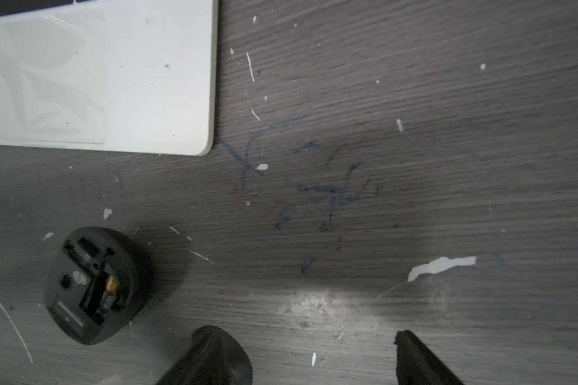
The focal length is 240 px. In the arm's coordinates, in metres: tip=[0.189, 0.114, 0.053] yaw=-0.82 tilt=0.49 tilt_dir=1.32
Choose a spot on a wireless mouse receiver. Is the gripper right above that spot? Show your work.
Wireless mouse receiver: pixel (98, 283)
Where the gripper would land: (336, 293)
Gap right in the picture ≈ -0.149 m
Gap up in the picture ≈ 0.001 m
Picture right, in the arm's axes = (cos(yaw), sin(yaw)) = (cos(-0.82), sin(-0.82)) = (0.682, -0.731)
Picture up, in the arm's axes = (-sin(yaw), cos(yaw)) = (0.731, 0.682)
Move = gap right · picture right + gap up · picture up = -0.149 · (0.682, -0.731) + 0.001 · (0.731, 0.682) = (-0.101, 0.110) m
Goal = tip + move = (0.189, 0.114) + (-0.101, 0.110) = (0.088, 0.224) m
Length of the move = √((-0.101)² + 0.110²) = 0.149 m
Lined up (within 0.02 m)? 0.149 ≥ 0.02, so no
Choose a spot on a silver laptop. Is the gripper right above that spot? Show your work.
Silver laptop: pixel (100, 65)
Where the gripper would land: (336, 293)
Gap right in the picture ≈ -0.164 m
Gap up in the picture ≈ 0.137 m
Picture right, in the arm's axes = (cos(yaw), sin(yaw)) = (cos(-0.82), sin(-0.82)) = (0.682, -0.731)
Picture up, in the arm's axes = (-sin(yaw), cos(yaw)) = (0.731, 0.682)
Move = gap right · picture right + gap up · picture up = -0.164 · (0.682, -0.731) + 0.137 · (0.731, 0.682) = (-0.012, 0.213) m
Goal = tip + move = (0.189, 0.114) + (-0.012, 0.213) = (0.177, 0.327) m
Length of the move = √((-0.012)² + 0.213²) = 0.213 m
Lined up (within 0.02 m)? 0.213 ≥ 0.02, so no
